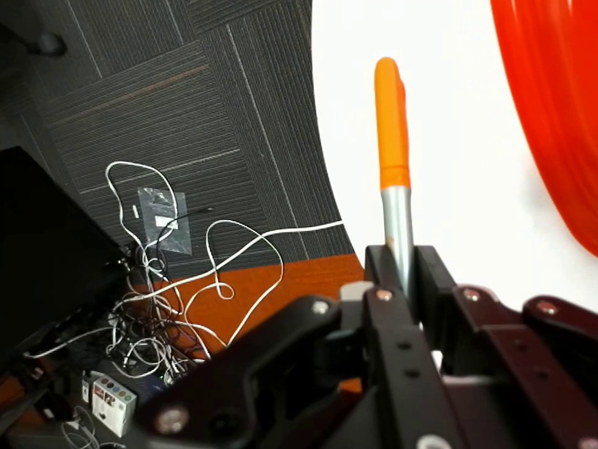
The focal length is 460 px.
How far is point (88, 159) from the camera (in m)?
1.345
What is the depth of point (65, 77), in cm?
124.8
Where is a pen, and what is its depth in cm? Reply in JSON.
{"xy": [389, 88], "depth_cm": 17.5}
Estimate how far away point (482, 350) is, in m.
0.102
